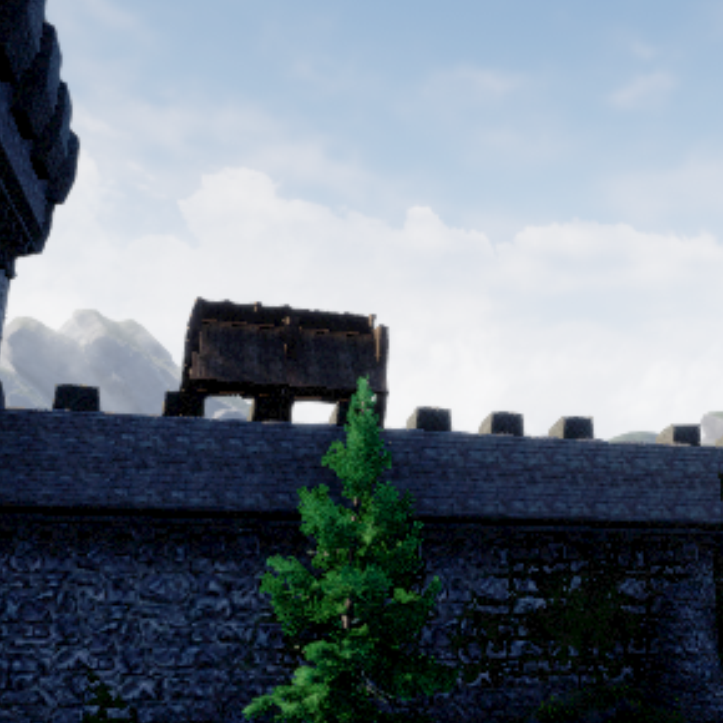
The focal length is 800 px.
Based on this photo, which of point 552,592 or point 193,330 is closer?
point 193,330

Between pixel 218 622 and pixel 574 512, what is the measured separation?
1154 centimetres

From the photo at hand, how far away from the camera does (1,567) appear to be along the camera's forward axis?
22422mm

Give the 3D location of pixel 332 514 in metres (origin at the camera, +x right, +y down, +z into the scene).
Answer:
(-0.53, 2.97, 16.34)

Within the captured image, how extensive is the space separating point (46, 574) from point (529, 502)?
14.3 m

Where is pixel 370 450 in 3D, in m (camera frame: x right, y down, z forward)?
(0.23, 1.83, 17.56)

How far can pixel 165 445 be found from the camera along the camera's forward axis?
76.4ft

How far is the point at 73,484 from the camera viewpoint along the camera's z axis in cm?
2257

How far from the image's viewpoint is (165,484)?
2317 cm

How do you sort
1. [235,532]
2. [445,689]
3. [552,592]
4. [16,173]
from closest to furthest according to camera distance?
[16,173]
[445,689]
[235,532]
[552,592]

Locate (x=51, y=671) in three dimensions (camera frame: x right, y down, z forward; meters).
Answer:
(-8.18, 8.10, 22.51)

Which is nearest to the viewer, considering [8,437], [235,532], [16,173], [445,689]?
[16,173]

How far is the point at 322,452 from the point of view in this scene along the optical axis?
24396 millimetres

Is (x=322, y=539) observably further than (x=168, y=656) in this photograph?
No

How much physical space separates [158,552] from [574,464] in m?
13.2

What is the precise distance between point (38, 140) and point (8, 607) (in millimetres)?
12765

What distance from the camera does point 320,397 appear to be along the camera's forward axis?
28.9 metres

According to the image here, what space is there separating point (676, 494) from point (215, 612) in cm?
1547

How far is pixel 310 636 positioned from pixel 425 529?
4527mm

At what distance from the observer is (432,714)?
25.0 metres

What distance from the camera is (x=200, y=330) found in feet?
80.9

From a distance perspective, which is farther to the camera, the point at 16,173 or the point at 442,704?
the point at 442,704

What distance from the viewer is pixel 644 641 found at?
26988 millimetres
